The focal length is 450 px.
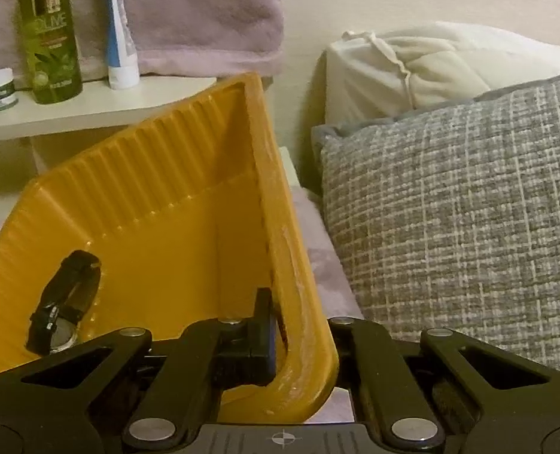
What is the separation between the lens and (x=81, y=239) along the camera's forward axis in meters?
0.308

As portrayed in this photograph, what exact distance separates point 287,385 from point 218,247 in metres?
0.178

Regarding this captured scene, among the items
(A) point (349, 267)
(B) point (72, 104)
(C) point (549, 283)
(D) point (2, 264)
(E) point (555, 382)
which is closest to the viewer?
(E) point (555, 382)

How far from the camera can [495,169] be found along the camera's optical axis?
0.785 ft

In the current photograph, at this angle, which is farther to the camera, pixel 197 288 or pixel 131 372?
pixel 197 288

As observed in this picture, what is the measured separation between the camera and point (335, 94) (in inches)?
16.73

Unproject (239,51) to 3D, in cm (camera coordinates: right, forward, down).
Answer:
(-3.8, 38.2, -15.9)

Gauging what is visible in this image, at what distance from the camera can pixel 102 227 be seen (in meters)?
0.313

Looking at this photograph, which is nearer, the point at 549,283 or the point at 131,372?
the point at 131,372

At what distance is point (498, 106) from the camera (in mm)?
267

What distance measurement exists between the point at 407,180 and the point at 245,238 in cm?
11.3

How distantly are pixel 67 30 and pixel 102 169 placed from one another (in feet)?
0.451

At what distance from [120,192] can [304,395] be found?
25.2 cm

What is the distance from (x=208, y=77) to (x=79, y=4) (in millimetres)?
138

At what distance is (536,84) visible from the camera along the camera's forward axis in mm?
266

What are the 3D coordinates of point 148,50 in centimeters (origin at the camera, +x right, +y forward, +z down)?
(-12.0, 37.0, -15.8)

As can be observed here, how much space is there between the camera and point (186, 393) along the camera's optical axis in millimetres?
69

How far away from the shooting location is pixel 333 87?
426 millimetres

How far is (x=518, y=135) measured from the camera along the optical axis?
238mm

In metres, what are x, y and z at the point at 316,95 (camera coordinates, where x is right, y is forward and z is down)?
(0.039, 0.471, -0.143)

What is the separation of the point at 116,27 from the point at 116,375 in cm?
33.2

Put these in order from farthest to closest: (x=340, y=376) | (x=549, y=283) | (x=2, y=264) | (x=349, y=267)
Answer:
(x=349, y=267)
(x=2, y=264)
(x=549, y=283)
(x=340, y=376)

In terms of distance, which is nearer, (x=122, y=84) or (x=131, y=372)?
(x=131, y=372)
